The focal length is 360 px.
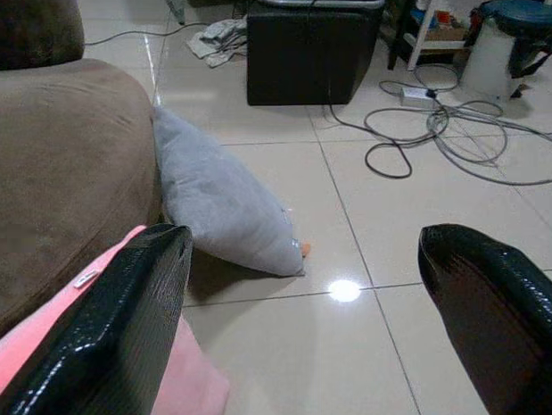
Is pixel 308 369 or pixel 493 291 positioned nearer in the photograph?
pixel 493 291

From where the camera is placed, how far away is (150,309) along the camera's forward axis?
70 mm

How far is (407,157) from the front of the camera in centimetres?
113.1

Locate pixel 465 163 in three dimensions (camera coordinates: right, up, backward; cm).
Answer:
(58.7, 13.6, -112.2)

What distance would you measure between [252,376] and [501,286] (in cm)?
67.4

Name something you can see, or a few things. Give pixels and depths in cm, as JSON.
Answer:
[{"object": "grey pillow", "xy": [220, 205], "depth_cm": 56.5}]

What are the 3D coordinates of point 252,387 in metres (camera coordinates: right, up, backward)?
(-0.043, -0.325, -0.654)

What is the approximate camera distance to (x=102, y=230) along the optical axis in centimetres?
47.5

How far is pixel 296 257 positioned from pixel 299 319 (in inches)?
5.00

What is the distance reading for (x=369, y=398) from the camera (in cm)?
65.0

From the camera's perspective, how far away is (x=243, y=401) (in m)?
0.638

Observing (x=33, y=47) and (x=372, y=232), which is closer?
(x=33, y=47)

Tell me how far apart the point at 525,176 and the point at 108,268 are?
129.7cm

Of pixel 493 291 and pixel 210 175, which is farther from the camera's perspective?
pixel 210 175

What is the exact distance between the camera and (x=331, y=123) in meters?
1.243

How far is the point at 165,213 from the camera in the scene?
55.5 cm

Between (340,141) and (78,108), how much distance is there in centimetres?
80.5

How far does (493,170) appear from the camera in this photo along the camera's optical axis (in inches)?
43.48
